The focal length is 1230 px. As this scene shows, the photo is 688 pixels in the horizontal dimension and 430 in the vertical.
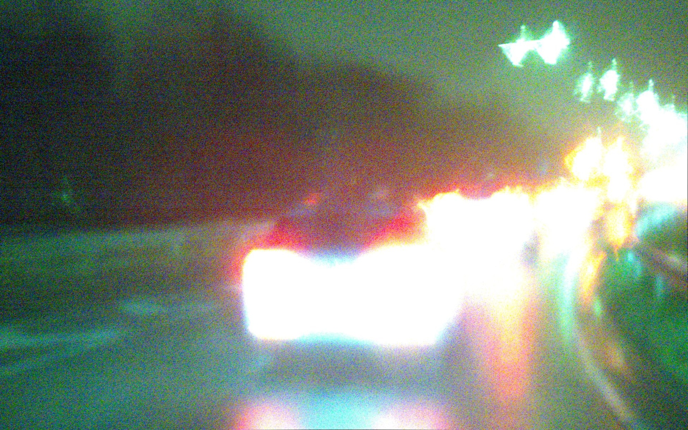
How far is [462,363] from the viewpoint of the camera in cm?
1092

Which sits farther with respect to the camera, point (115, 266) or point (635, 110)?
point (635, 110)

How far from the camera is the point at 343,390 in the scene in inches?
384

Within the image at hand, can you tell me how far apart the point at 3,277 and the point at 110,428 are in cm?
1505

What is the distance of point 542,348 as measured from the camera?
12702 millimetres

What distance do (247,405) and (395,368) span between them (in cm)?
136

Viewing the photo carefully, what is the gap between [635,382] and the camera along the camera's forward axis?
32.5 feet

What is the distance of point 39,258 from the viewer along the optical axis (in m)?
24.2

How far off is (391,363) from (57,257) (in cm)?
1576

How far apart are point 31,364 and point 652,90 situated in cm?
5161

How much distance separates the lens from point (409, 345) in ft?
31.8

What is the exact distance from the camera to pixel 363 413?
903cm

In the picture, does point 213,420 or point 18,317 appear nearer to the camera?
point 213,420

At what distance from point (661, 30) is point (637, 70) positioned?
2.17 metres

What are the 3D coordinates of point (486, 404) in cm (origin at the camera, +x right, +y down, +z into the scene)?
(107, 142, 909)

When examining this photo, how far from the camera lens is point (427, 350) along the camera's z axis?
31.8 ft

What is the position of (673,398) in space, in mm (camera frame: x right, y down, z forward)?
(2485, 1401, 9203)

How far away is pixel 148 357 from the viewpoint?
11.4 meters

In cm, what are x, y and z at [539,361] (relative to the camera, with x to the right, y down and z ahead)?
(183, 138, 1137)

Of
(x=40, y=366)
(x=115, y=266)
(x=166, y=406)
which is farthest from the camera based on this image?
(x=115, y=266)

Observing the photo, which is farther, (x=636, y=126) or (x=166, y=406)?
(x=636, y=126)

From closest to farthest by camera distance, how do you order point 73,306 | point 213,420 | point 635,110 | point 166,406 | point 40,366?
1. point 213,420
2. point 166,406
3. point 40,366
4. point 73,306
5. point 635,110

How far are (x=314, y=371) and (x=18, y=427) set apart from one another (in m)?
2.59
